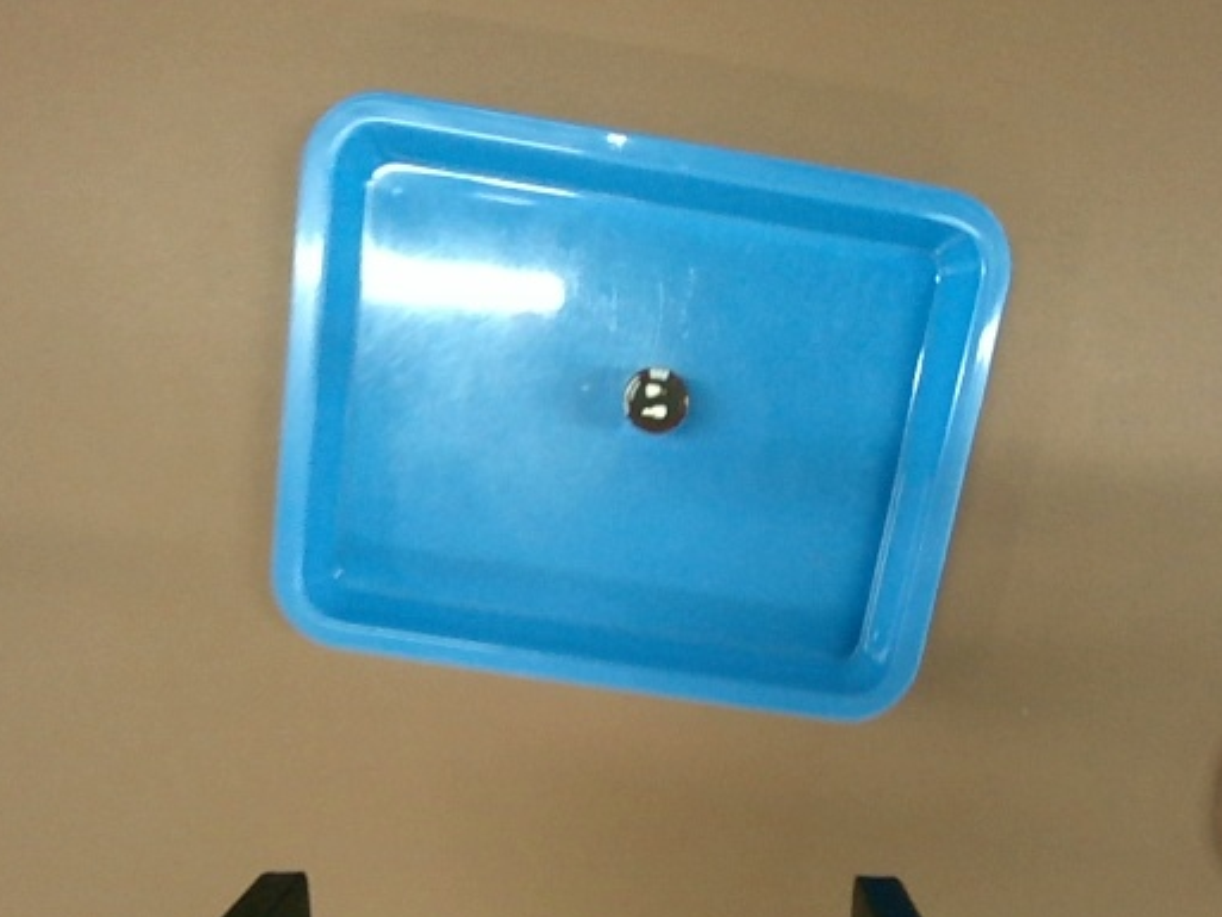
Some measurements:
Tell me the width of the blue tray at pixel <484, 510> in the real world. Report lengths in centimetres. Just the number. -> 33.3
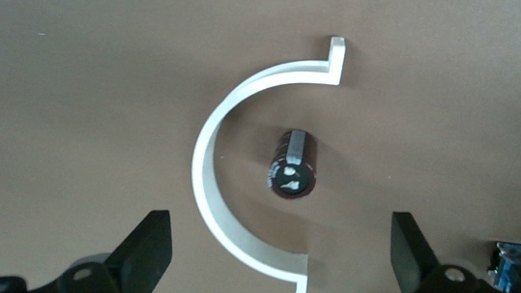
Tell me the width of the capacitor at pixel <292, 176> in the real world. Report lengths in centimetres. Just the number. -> 2.7
